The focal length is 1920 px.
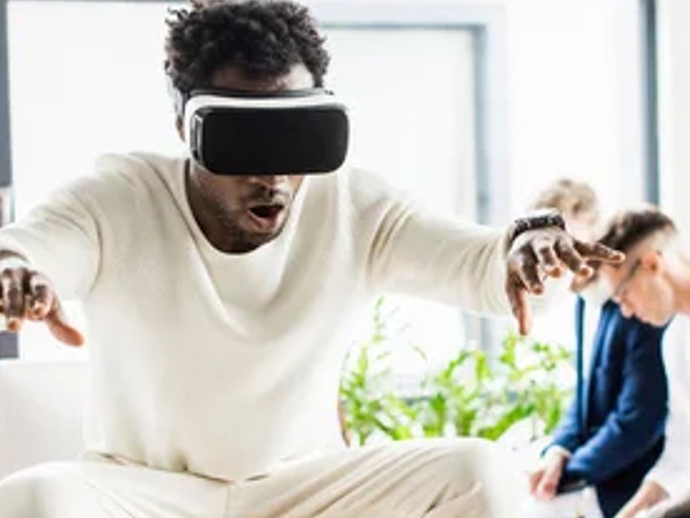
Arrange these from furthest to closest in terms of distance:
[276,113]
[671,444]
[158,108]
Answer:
[158,108] > [671,444] > [276,113]

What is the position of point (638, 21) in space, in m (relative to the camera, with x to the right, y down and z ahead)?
(0.93, -0.75, 6.08)

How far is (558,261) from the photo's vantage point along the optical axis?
258cm

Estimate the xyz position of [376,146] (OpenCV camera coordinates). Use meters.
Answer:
(0.10, -0.34, 5.89)

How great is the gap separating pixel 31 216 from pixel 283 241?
37cm

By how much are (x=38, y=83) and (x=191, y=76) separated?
2927mm

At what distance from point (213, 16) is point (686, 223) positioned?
3.46m

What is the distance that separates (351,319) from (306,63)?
39cm

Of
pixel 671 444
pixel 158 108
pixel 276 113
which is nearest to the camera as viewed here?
pixel 276 113

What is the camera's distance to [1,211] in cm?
549

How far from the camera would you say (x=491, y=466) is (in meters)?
2.72

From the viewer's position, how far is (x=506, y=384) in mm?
5698

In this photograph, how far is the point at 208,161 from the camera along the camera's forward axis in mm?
2556

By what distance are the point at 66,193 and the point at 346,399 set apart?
2.84m

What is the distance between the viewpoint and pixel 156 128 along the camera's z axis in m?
5.69

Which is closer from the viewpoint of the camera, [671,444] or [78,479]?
[78,479]

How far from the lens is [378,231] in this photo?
2.87m

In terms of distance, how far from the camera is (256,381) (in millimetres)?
2775

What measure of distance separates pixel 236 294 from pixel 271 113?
0.34m

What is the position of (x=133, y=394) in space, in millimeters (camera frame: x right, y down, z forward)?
(-307, 196, 2800)

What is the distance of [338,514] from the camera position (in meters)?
2.77

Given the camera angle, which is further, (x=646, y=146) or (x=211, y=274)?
(x=646, y=146)

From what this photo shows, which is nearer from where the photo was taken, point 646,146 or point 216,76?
point 216,76
